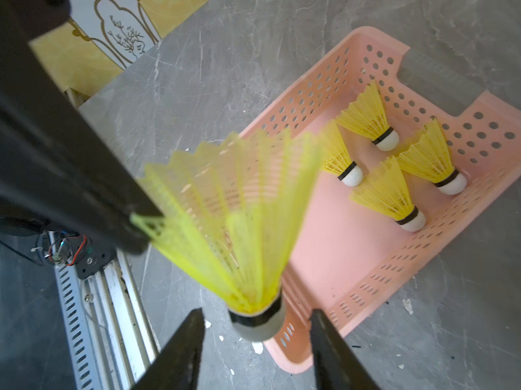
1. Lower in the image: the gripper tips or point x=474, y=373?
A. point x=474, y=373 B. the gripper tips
A
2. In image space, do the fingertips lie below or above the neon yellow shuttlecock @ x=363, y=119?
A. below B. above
A
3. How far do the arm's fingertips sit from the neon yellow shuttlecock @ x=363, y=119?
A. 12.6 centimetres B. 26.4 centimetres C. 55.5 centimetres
B
